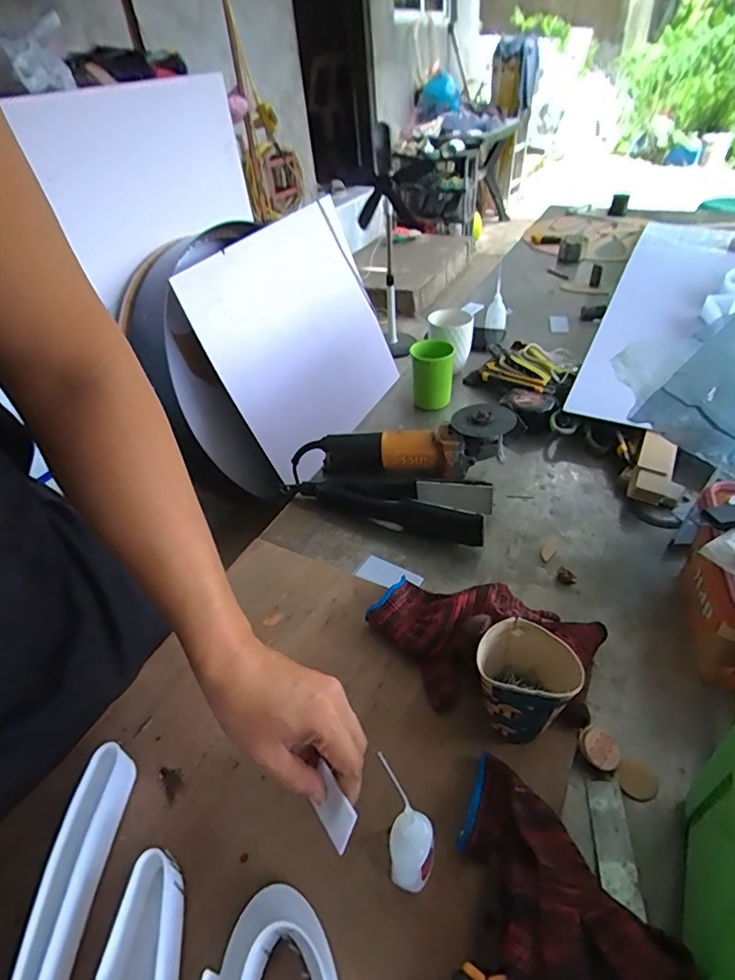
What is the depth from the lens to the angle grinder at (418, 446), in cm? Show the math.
Opposite edges: (292, 474), (516, 427)
Real size parallel to the image plane ≈ 33.9 cm
Size in pixels = √((516 - 292)² + (474 - 427)²) = 229 px
Focal length ≈ 520 px
Depth = focal length · real size / size in pixels = 520 · 33.9 / 229 = 77.0 cm
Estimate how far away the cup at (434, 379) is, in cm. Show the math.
Opposite edges: (432, 339), (432, 411)
Real size parallel to the image plane ≈ 12.8 cm
Size in pixels = 411 - 339 = 72 px
Depth = focal length · real size / size in pixels = 520 · 12.8 / 72 = 92.4 cm
